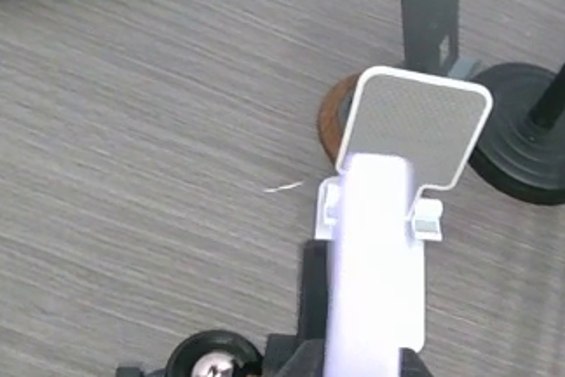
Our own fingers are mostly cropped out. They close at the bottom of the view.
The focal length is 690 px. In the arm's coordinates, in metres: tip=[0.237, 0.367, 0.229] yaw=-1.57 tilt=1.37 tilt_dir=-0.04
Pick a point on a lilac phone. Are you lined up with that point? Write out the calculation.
Lilac phone: at (379, 252)
Going straight down, the gripper lands at: (355, 366)
Gap right in the image ≈ -0.004 m
Gap up in the image ≈ 0.004 m
Image right, in the arm's axes = (cos(yaw), sin(yaw)) = (cos(-1.57), sin(-1.57)) = (0.001, -1.000)
Image up, in the arm's axes = (-sin(yaw), cos(yaw)) = (1.000, 0.001)
Move = gap right × image right + gap up × image up = -0.004 × (0.001, -1.000) + 0.004 × (1.000, 0.001) = (0.004, 0.004) m
Target = tip + move = (0.237, 0.367) + (0.004, 0.004) = (0.241, 0.371) m
Distance to move = √(0.004² + 0.004²) = 0.006 m
Lined up (within 0.02 m)? 0.006 < 0.02, so yes
